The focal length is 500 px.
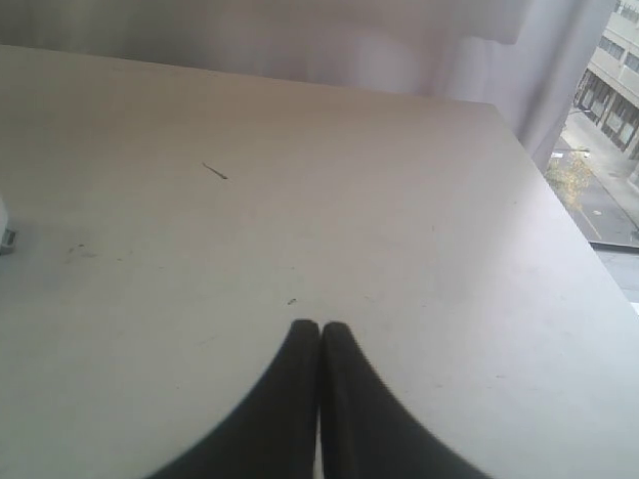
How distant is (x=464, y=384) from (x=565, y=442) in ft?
0.19

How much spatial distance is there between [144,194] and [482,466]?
320 millimetres

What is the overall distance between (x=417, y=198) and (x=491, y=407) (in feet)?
0.70

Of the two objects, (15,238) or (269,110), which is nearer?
(15,238)

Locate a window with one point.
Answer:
(611,47)

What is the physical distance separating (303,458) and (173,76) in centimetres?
64.2

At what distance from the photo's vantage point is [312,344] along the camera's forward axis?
4.08 inches

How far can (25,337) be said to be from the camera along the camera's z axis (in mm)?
302

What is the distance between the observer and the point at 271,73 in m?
0.69

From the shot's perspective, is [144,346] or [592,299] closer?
[144,346]

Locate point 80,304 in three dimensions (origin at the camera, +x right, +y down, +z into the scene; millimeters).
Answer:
(-152, 41, 326)

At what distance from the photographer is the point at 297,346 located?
0.336 feet

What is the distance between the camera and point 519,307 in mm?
360

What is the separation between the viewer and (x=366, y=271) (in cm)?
37.4

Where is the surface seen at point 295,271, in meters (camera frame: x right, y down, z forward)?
(-0.018, 0.023, 0.368)

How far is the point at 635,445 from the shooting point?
281 mm

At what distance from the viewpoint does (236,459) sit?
2.55 inches
